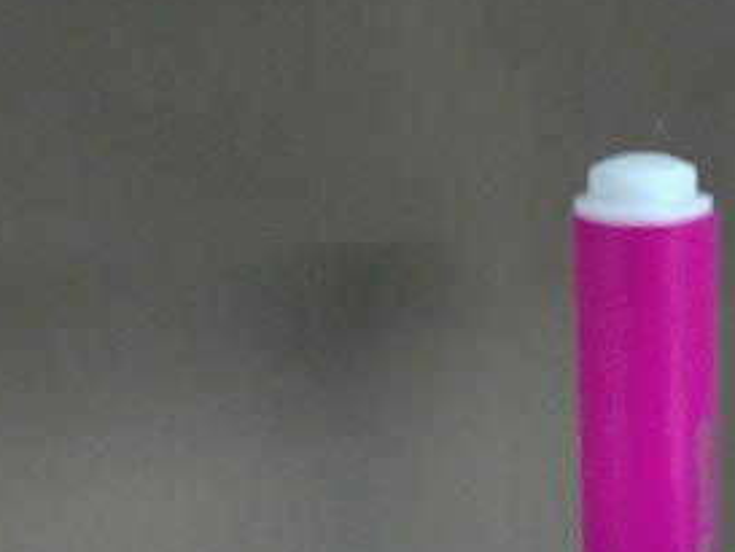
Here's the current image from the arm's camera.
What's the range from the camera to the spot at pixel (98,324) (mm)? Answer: approximately 176 millimeters
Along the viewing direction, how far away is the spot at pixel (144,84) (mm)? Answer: approximately 168 millimeters
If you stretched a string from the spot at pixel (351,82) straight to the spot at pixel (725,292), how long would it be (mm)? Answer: approximately 56 millimeters
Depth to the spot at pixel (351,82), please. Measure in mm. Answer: approximately 162 millimeters
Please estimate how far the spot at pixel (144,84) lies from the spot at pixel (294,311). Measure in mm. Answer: approximately 36 millimeters
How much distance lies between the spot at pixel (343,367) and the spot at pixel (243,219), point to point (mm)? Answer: approximately 24 millimeters
